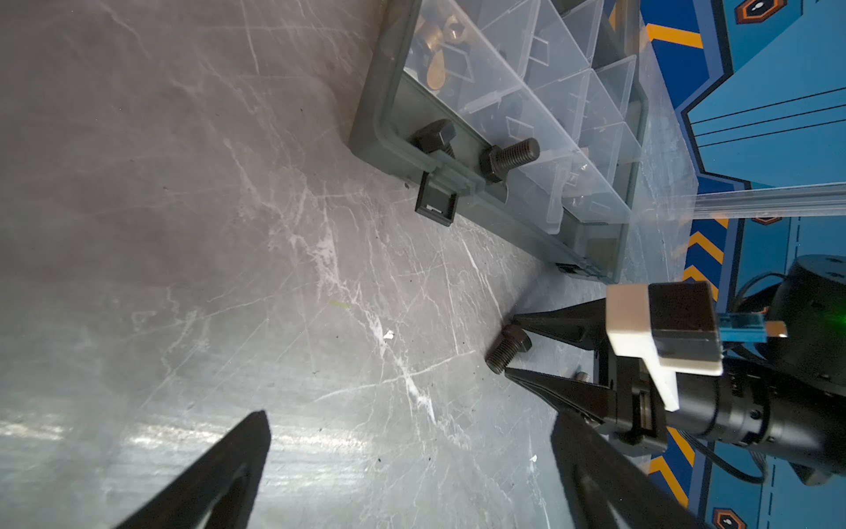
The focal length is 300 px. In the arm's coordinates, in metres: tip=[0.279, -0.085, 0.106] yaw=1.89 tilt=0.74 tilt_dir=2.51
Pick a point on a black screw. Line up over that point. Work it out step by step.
Black screw: pixel (512, 342)
Where the gripper would land: (310, 346)
Error right in the picture ≈ 0.171 m
Error up in the picture ≈ -0.028 m
Picture right, in the arm's axes = (cos(yaw), sin(yaw)) = (cos(1.89), sin(1.89)) = (-0.314, 0.949)
Picture up, in the arm's axes = (-sin(yaw), cos(yaw)) = (-0.949, -0.314)
Move = error right × picture right + error up × picture up = 0.171 × (-0.314, 0.949) + (-0.028) × (-0.949, -0.314) = (-0.027, 0.171) m
Goal = tip + move = (0.279, -0.085) + (-0.027, 0.171) = (0.252, 0.086) m
Distance to move = √((-0.027)² + 0.171²) = 0.173 m
Lined up before the move (within 0.02 m)? 0.173 ≥ 0.02, so no
